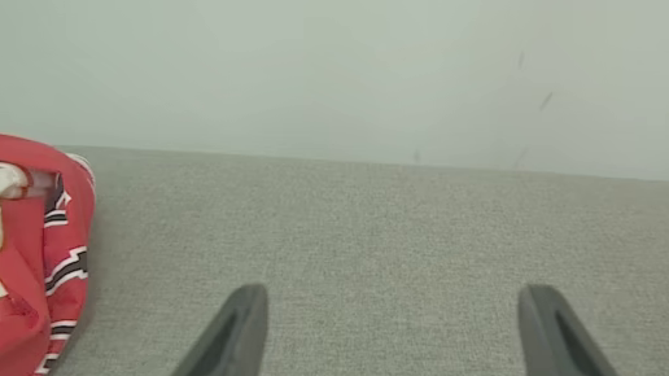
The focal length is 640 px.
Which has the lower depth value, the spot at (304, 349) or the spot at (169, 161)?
spot at (304, 349)

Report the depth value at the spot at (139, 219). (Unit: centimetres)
35.1

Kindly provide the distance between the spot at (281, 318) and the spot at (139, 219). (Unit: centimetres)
11.7

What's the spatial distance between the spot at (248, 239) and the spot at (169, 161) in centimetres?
11.9

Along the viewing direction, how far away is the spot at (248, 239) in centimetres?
33.4

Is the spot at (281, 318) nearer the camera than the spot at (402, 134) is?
yes

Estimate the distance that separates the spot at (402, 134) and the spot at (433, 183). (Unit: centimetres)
21.4

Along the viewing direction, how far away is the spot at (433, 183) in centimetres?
40.1

